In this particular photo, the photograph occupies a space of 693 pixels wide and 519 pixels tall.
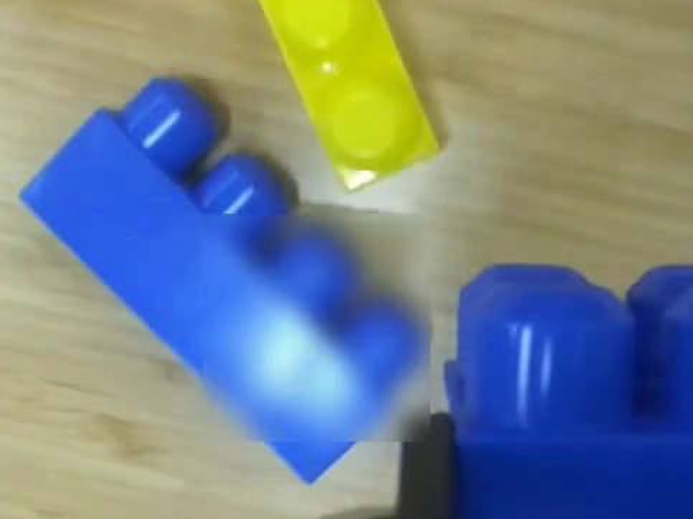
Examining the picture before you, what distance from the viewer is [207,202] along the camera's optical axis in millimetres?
330

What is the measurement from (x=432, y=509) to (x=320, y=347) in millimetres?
201

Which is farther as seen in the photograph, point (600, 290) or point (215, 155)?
point (215, 155)

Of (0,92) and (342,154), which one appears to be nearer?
(342,154)

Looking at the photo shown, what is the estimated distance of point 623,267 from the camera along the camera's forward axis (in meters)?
0.344

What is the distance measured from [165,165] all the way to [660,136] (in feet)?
0.513

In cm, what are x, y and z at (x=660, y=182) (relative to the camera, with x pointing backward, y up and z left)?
(-33.9, 2.5, -10.3)

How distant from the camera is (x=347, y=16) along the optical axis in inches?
11.34

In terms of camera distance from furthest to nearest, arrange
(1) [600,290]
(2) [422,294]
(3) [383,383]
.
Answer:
(2) [422,294]
(3) [383,383]
(1) [600,290]

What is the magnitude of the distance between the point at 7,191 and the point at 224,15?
0.303 ft

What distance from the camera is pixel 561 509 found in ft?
0.473

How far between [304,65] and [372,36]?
0.021 metres

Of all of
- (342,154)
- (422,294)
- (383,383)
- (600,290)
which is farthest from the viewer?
(422,294)

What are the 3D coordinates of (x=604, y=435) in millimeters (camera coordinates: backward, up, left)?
(-145, -25, -37)

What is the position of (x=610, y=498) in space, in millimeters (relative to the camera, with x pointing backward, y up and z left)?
(-144, -34, -37)

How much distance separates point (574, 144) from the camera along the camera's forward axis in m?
0.341

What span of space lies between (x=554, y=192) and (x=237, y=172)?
4.01 inches

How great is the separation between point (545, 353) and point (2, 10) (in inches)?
10.41

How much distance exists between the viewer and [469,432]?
0.151 metres

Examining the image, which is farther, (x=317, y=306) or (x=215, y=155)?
(x=215, y=155)

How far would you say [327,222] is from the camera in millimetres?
354

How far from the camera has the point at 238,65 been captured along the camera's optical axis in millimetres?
350

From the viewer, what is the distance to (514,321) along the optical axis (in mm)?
152
